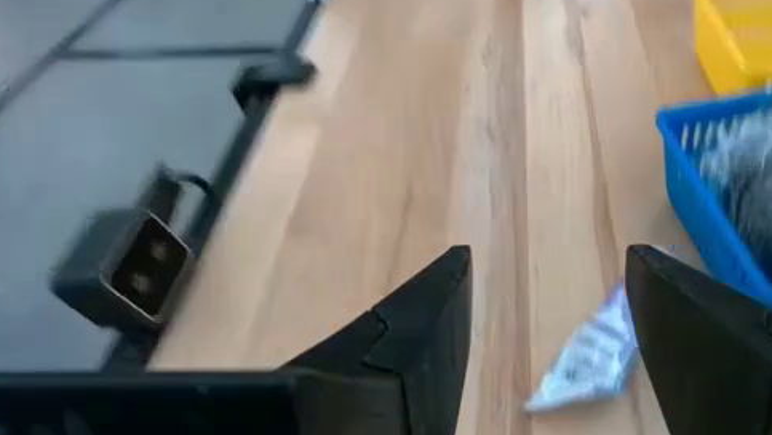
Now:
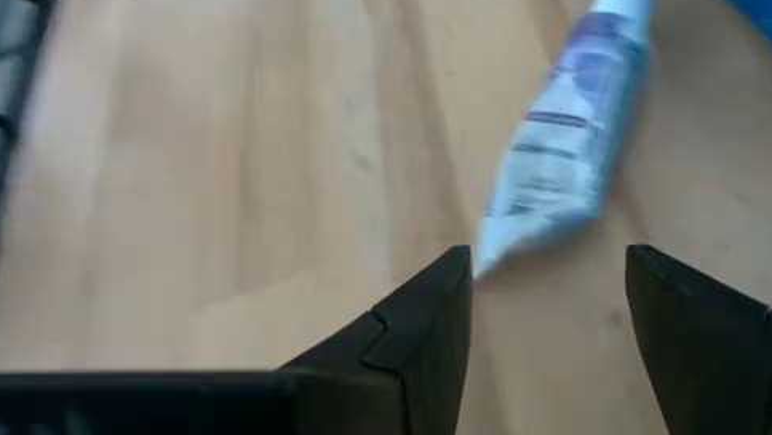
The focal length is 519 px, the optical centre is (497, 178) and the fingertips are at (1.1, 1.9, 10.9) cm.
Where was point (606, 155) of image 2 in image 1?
[630, 360]
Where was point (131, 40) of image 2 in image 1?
[318, 164]
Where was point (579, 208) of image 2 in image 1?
[609, 385]
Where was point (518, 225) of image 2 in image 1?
[569, 386]
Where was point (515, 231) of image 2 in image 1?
[566, 389]
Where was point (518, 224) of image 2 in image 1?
[569, 385]
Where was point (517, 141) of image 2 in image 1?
[579, 334]
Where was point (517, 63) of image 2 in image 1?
[585, 286]
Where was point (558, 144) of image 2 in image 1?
[606, 348]
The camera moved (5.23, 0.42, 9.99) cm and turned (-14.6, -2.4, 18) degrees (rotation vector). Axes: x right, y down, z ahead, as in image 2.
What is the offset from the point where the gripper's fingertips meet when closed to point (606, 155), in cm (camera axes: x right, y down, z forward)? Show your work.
Same point in image 1: (630, 360)
Lens distortion: small
Corrected for the turn = (630, 360) rotated by (14.6, 2.4, -18) degrees = (675, 174)
Parallax in x = 675 - 606 = 69 px
Pixels from centre = 675 - 497 = 178 px
Depth = (focal length · move right - pixels from centre · move ahead) / parallax = (519 · 5.23 - 178 · 9.99) / 69 = (2714.37 - 1778.22) / 69 = 936.15 / 69 = 13.6 cm
Right of the camera = (x - centre x) · depth / focal length = (606 - 497) · 13.6 / 519 = 2.9 cm
Down from the camera = (y - centre y) · depth / focal length = (155 - 178) · 13.6 / 519 = -0.6 cm
From the fingertips = (right, down, depth) - fingertips = (2.9, -0.6, 13.6) - (1.1, 1.9, 10.9) = (1.8, -2.5, 2.7) cm
Between the fingers? no
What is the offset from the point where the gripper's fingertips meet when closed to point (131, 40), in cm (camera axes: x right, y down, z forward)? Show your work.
Same point in image 1: (318, 164)
Lens distortion: small
Corrected for the turn = (318, 164) rotated by (14.6, 2.4, -18) degrees = (321, 86)
Parallax in x = 321 - 131 = 190 px
Pixels from centre = 321 - 497 = -176 px
Depth = (focal length · move right - pixels from centre · move ahead) / parallax = (519 · 5.23 - (-176) · 9.99) / 190 = (2714.37 - (-1758.24)) / 190 = 4472.61 / 190 = 23.5 cm
Right of the camera ≈ -16.8 cm
Down from the camera ≈ -6.3 cm
From the fingertips = (right, down, depth) - fingertips = (-16.8, -6.3, 23.5) - (1.1, 1.9, 10.9) = (-17.9, -8.2, 12.6) cm
Between the fingers? no
